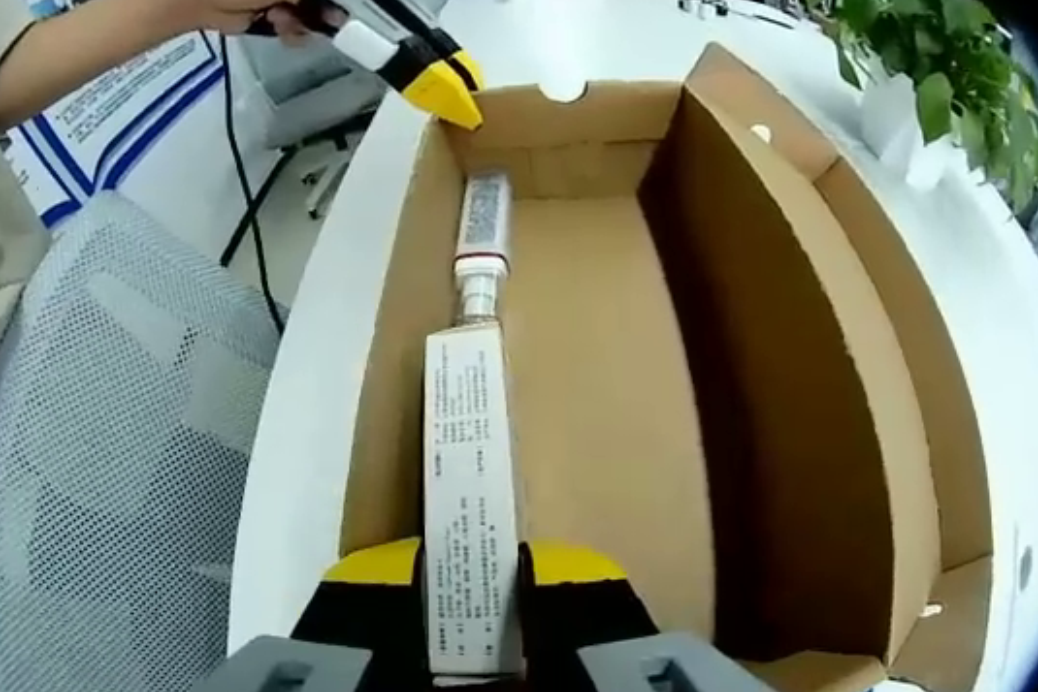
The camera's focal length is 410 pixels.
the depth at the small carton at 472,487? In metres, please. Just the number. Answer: 0.116
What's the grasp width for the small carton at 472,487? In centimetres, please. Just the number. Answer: 2.7
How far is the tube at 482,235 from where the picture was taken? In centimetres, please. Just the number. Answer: 21.8
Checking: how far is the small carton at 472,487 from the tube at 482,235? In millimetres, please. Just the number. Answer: 147
